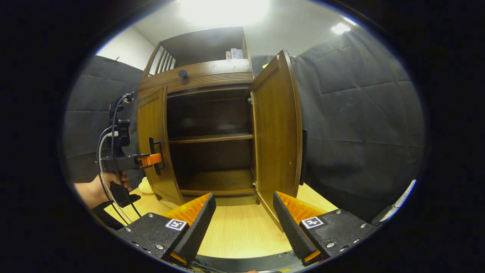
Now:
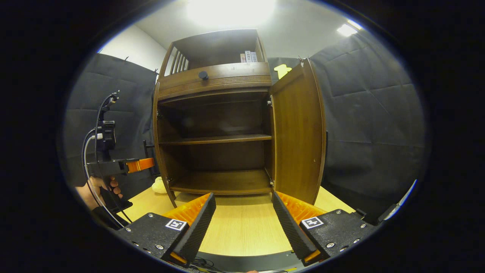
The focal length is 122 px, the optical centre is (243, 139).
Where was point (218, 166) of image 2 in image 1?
[203, 165]
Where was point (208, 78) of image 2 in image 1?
[189, 76]
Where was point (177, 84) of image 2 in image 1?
[160, 83]
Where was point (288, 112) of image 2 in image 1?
[266, 109]
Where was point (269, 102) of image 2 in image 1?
[249, 99]
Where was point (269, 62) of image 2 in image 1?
[255, 59]
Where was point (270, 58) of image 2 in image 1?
[259, 56]
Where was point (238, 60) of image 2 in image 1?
[224, 57]
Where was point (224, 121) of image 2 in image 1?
[208, 120]
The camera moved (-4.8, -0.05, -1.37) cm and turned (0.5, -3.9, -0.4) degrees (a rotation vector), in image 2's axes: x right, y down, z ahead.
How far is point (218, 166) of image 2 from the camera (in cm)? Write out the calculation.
Match in image 1: (203, 165)
Lens distortion: too large to triangulate
Estimated depth ~ 87.9 cm
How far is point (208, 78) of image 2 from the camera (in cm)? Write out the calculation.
Match in image 1: (189, 76)
Lens distortion: too large to triangulate
Estimated depth ~ 43.7 cm
